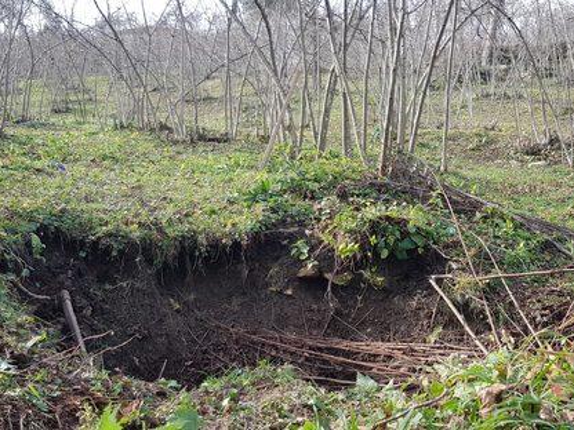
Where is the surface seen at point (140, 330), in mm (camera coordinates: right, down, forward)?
(-1003, 790, 4641)

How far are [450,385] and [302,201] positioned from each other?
10.6 feet

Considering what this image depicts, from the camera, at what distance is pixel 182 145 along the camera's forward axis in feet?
34.6

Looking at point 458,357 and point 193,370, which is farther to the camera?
point 193,370

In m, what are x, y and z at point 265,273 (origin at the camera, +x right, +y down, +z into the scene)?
(-0.16, 0.44, 5.07)

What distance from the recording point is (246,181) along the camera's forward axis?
248 inches

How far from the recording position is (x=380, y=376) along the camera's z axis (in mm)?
3988

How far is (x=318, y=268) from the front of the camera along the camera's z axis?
4.85 meters

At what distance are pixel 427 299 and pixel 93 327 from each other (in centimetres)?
224

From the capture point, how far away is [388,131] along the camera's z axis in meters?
6.03

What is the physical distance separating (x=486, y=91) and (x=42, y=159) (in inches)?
613

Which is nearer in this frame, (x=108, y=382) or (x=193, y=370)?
(x=108, y=382)

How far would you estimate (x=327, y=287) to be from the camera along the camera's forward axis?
487cm

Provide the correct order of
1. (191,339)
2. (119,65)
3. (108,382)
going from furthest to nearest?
(119,65)
(191,339)
(108,382)

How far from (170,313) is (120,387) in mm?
1822

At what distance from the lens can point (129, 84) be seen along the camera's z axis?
11541 mm

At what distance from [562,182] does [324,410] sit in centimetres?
735

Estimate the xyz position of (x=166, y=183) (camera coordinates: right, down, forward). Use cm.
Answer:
(-119, -31, 670)

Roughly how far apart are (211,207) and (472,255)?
2125 millimetres

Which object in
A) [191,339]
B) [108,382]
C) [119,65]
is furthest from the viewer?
[119,65]

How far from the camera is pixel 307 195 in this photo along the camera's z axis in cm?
579

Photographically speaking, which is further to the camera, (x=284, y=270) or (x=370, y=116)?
(x=370, y=116)

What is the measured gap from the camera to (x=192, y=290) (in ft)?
16.6
